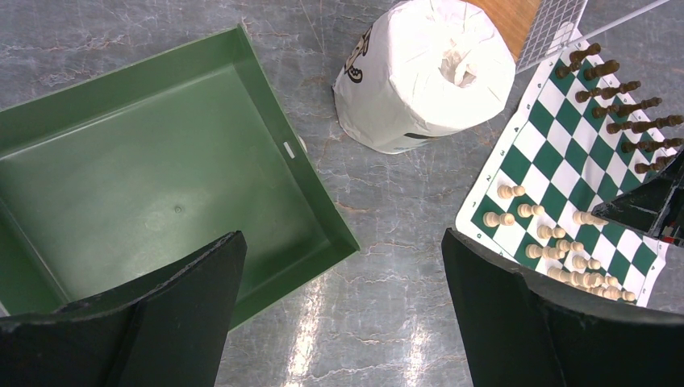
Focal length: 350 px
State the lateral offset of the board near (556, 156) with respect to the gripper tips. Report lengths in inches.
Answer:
right: 10.4 inches
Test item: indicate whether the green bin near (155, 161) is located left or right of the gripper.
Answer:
left
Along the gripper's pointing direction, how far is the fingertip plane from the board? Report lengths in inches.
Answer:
9.0 inches
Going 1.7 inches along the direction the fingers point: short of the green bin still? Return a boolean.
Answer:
true
